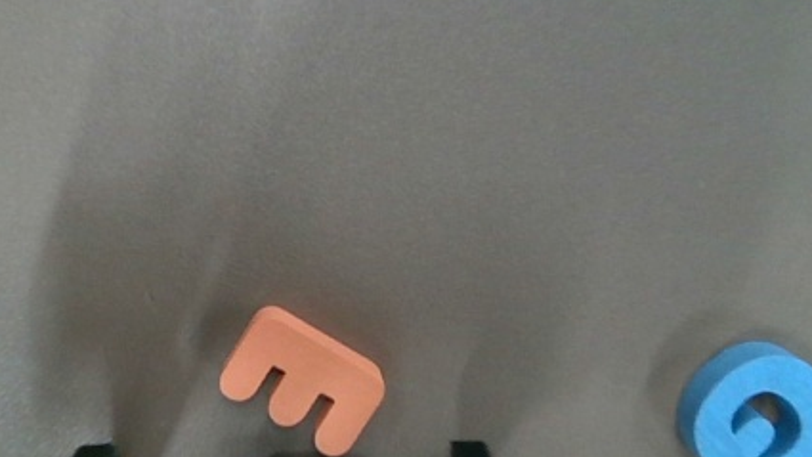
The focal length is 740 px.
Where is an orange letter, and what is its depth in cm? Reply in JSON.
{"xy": [302, 377], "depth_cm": 15.1}
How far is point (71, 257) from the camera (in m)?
0.15
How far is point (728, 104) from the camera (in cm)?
15.4
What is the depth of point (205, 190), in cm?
15.2
